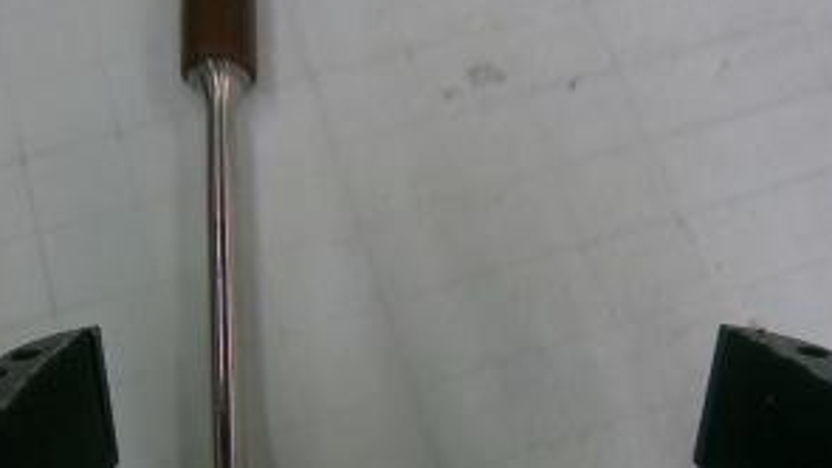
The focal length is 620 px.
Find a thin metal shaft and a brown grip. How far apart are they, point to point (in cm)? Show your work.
Thin metal shaft: pixel (221, 80), depth ≈ 14.2 cm
Brown grip: pixel (224, 35), depth ≈ 14.0 cm
Offset across the image ≈ 1.0 cm
Depth offset = 14.2 − 14.0 = 0.2 cm
Distance = √(offset across the image² + depth offset²) = √(1.0² + 0.2²) = 1.0 cm
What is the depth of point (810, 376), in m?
0.07
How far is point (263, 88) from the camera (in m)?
0.14
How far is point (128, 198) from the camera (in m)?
0.14
